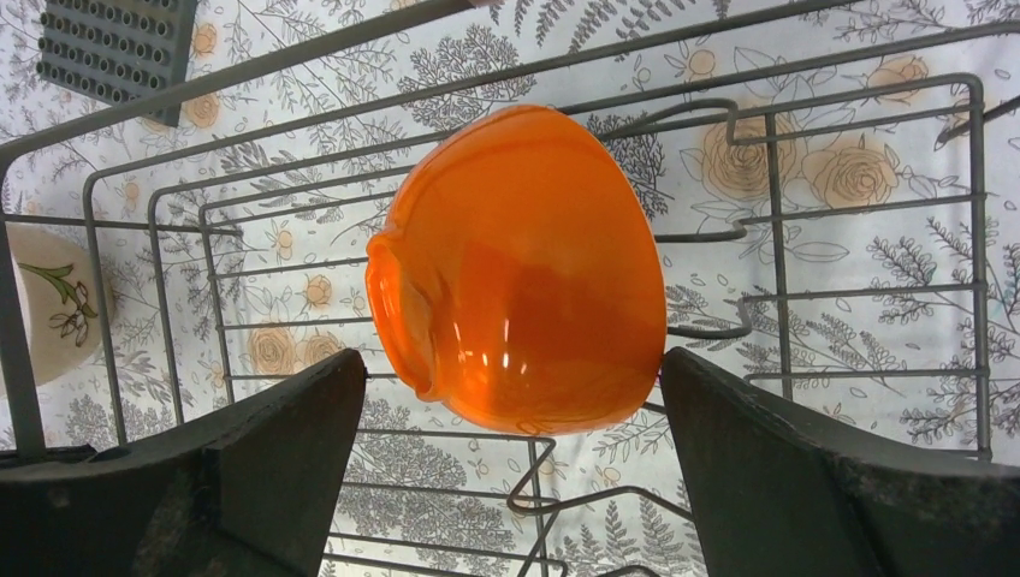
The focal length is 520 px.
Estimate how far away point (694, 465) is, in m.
0.122
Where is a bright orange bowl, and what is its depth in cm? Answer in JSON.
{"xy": [515, 273], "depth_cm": 13.3}
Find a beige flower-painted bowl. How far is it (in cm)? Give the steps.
Location: (54, 279)
Opposite edges: (46, 230), (72, 370)
Apparent size = √((72 - 46)² + (370 - 230)²) = 142 px
Actual size ≈ 9.3 cm
Depth = focal length × actual size / apparent size = 520 × 9.3 / 142 = 34.1 cm
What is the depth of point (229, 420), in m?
0.091
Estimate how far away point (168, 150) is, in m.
0.339
